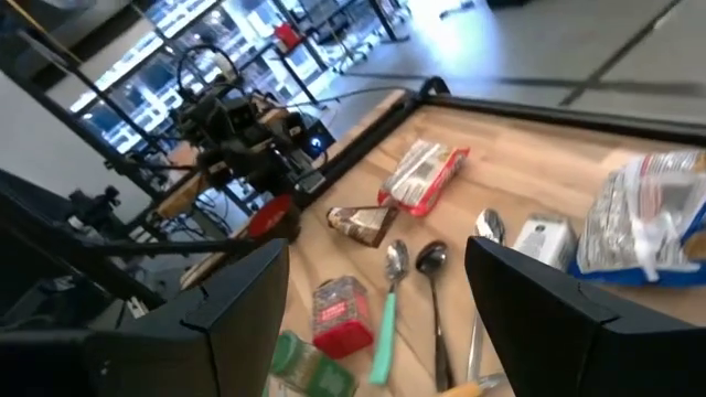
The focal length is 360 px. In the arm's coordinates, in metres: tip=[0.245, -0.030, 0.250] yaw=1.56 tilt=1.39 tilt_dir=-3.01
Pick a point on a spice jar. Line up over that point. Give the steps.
Spice jar: at (342, 318)
Spot straight below the gripper: below the picture
Offset right in the picture ~ -0.183 m
Offset up in the picture ~ 0.191 m
Picture right, in the arm's axes = (cos(yaw), sin(yaw)) = (cos(1.56), sin(1.56)) = (0.011, 1.000)
Picture up, in the arm's axes = (-sin(yaw), cos(yaw)) = (-1.000, 0.011)
Move = offset right * picture right + offset up * picture up = -0.183 * (0.011, 1.000) + 0.191 * (-1.000, 0.011) = (-0.193, -0.181) m
Target = tip + move = (0.245, -0.030) + (-0.193, -0.181) = (0.052, -0.211) m
Distance to move = sqrt((-0.193)**2 + (-0.181)**2) = 0.265 m
Lined up already (within 0.02 m)? 0.265 >= 0.02, so no
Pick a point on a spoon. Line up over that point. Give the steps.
Spoon: at (432, 254)
Spot straight below the gripper: below the picture
Offset right in the picture ~ -0.068 m
Offset up in the picture ~ 0.257 m
Picture right, in the arm's axes = (cos(yaw), sin(yaw)) = (cos(1.56), sin(1.56)) = (0.011, 1.000)
Picture up, in the arm's axes = (-sin(yaw), cos(yaw)) = (-1.000, 0.011)
Move = offset right * picture right + offset up * picture up = -0.068 * (0.011, 1.000) + 0.257 * (-1.000, 0.011) = (-0.258, -0.065) m
Target = tip + move = (0.245, -0.030) + (-0.258, -0.065) = (-0.013, -0.095) m
Distance to move = sqrt((-0.258)**2 + (-0.065)**2) = 0.266 m
Lined up already (within 0.02 m)? 0.266 >= 0.02, so no
